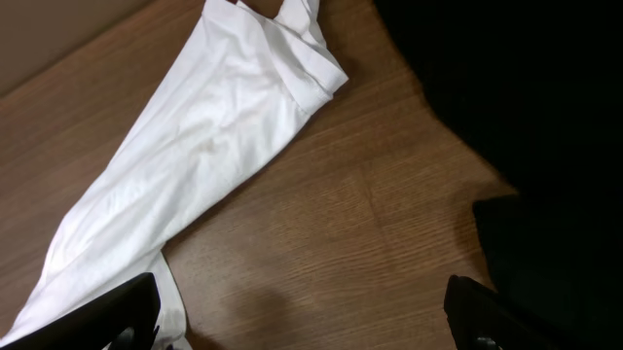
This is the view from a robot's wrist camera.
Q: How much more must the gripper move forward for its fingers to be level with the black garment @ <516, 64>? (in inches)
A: 7.8
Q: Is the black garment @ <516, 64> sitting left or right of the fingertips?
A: right
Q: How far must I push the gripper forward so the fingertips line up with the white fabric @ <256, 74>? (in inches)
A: 9.8
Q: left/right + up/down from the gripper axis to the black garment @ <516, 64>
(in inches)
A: 6.6 right, then 1.8 up
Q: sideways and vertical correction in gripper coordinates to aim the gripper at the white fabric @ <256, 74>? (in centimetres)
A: 5.2 left, then 3.2 up
